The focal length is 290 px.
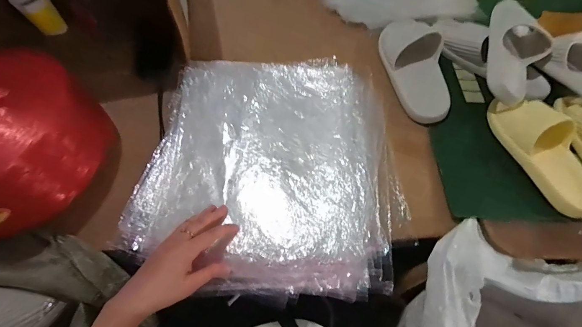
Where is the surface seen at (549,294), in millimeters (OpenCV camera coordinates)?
(389, 196, 425)

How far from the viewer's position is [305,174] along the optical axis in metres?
0.48

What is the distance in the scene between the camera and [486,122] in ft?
1.77

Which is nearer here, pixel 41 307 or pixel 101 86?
pixel 41 307

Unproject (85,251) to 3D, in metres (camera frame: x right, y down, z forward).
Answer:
(-0.309, 0.133, 0.443)

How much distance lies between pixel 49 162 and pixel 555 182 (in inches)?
30.61

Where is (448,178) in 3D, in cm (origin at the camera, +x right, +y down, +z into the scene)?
(30.8, 2.8, 55.3)

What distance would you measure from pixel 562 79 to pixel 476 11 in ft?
0.94

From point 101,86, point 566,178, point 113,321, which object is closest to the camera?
point 113,321

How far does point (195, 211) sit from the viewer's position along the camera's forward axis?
464 mm

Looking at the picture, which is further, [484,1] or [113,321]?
[484,1]

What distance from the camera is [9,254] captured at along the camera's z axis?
1.466ft

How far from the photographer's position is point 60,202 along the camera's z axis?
45.3 cm

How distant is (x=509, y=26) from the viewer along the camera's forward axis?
20.95 inches

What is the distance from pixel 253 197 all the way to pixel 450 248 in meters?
0.31

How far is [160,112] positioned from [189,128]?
114 mm

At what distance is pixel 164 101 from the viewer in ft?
1.93

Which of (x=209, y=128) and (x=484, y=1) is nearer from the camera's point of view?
(x=209, y=128)

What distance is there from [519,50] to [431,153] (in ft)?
0.95

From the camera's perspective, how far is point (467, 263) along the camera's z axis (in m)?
0.41

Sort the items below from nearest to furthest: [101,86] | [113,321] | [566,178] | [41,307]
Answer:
[113,321] < [41,307] < [566,178] < [101,86]

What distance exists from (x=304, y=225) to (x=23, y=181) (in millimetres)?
391

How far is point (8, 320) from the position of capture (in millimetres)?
394
